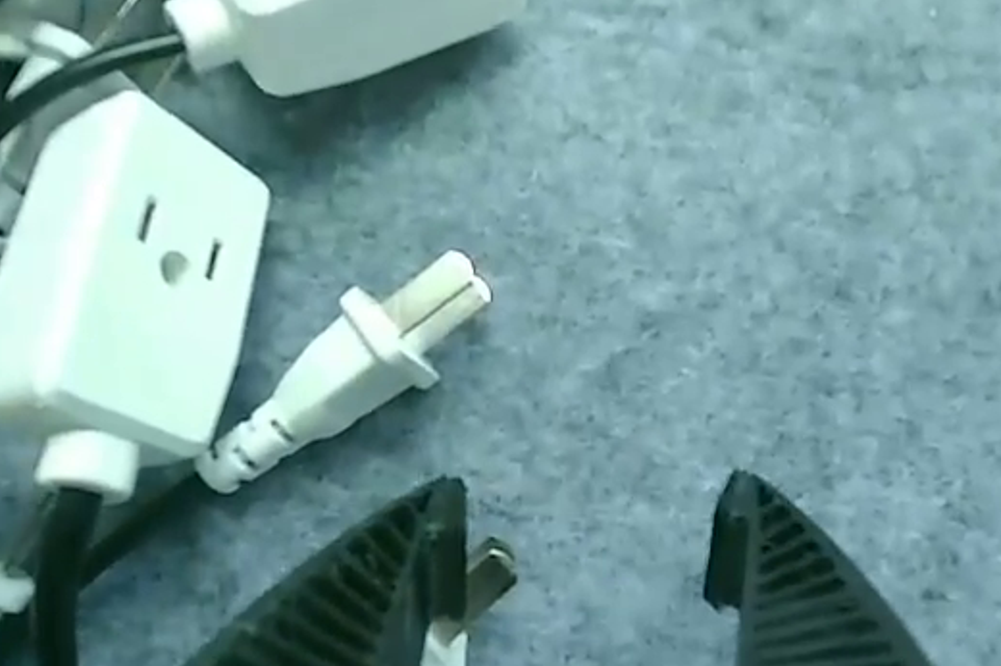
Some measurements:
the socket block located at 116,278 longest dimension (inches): 1.8
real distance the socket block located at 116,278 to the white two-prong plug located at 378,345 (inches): 1.4
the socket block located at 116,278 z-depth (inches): 4.5
